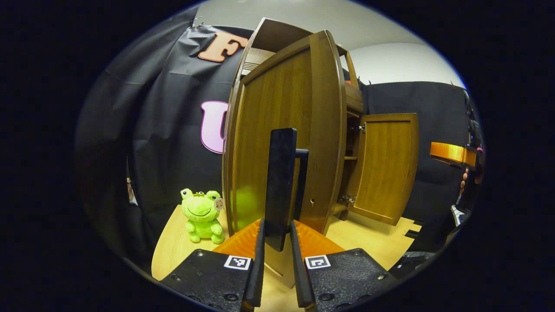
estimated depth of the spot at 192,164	21.7 inches.
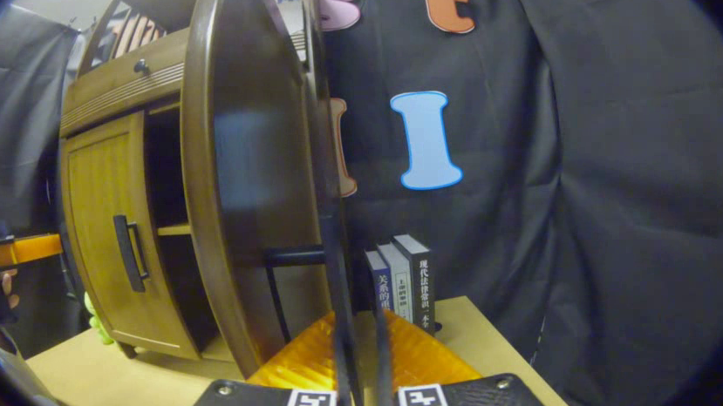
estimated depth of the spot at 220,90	3.5 inches.
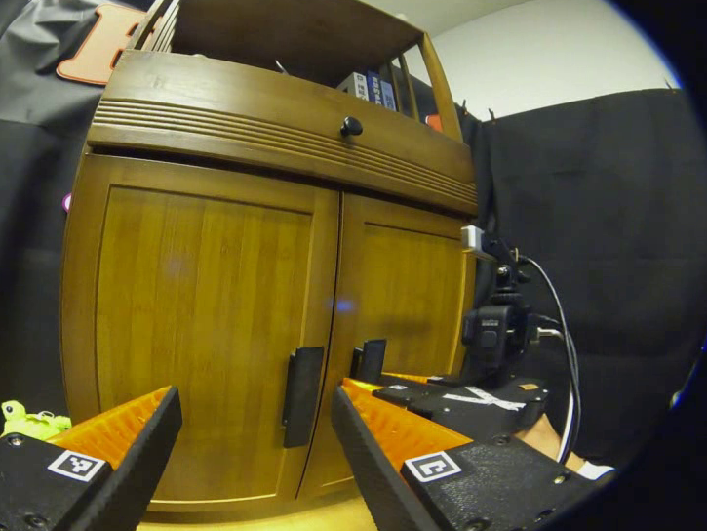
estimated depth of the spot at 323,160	12.5 inches.
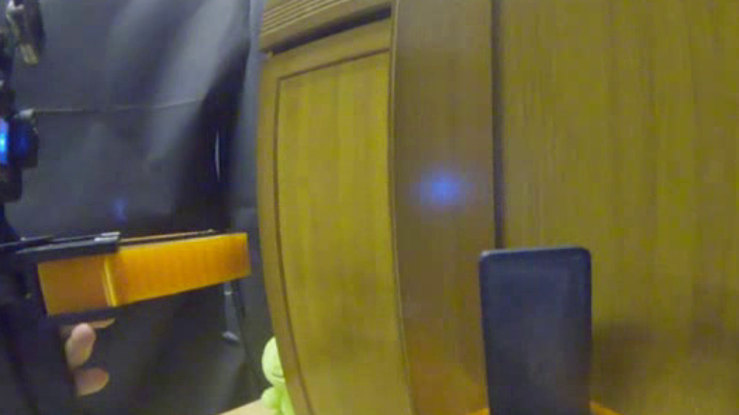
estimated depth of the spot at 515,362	4.3 inches.
